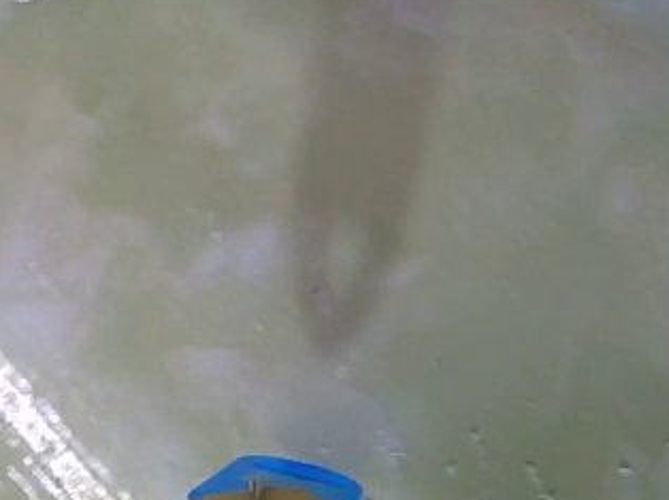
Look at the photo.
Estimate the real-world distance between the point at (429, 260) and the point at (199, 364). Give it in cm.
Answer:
Around 4.8 cm.
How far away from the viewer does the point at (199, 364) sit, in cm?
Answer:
Depth: 15.9 cm.
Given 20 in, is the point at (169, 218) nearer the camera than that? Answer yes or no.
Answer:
Yes.
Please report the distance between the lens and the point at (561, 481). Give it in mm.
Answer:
Roughly 154 mm.
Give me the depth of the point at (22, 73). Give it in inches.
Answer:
Its depth is about 6.6 in.
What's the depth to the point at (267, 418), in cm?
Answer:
Maybe 15.7 cm.
